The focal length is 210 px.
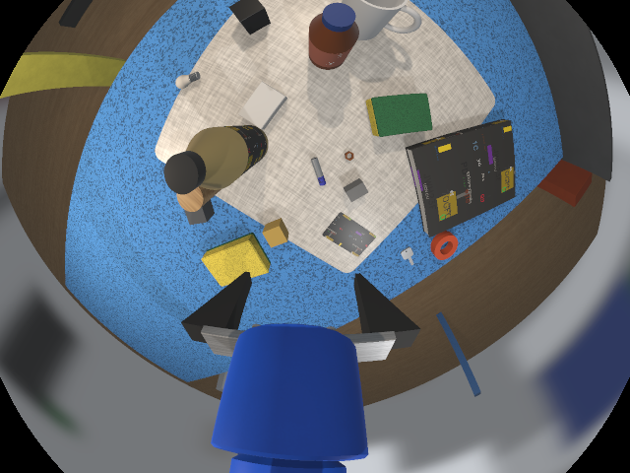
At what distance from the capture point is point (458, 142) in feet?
0.890

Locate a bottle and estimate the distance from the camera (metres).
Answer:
(217,158), 0.150 metres

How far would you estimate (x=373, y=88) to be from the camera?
25.6 cm

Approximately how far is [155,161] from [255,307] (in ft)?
1.238

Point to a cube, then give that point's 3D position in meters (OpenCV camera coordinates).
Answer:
(201, 214), at (-0.183, -0.036, 0.310)

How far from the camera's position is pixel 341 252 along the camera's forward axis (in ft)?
1.297

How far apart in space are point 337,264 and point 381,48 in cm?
38.6

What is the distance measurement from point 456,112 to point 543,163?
13.51 inches

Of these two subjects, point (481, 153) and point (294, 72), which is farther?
point (481, 153)

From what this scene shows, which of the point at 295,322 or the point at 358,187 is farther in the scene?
the point at 295,322

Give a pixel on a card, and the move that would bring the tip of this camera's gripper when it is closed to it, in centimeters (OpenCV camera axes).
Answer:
[348, 235], offset (7.0, -3.4, 22.0)

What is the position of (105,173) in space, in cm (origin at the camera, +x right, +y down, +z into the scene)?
(-44.5, -13.3, 28.7)

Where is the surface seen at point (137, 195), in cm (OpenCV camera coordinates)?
(-35.4, -8.1, 31.9)

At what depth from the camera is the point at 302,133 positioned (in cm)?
29.0

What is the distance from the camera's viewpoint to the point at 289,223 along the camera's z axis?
0.362 m

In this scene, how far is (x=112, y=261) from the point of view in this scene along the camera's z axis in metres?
0.396

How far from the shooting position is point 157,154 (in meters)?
0.285

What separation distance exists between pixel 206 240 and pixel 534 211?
2.691 meters

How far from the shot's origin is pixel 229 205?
0.343m

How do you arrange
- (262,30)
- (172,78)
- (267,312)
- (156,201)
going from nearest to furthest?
(262,30) → (172,78) → (156,201) → (267,312)

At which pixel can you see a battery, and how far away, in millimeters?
(318, 171), 310 millimeters

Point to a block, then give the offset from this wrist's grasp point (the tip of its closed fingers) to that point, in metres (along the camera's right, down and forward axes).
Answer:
[276, 233], offset (-0.052, -0.037, 0.179)
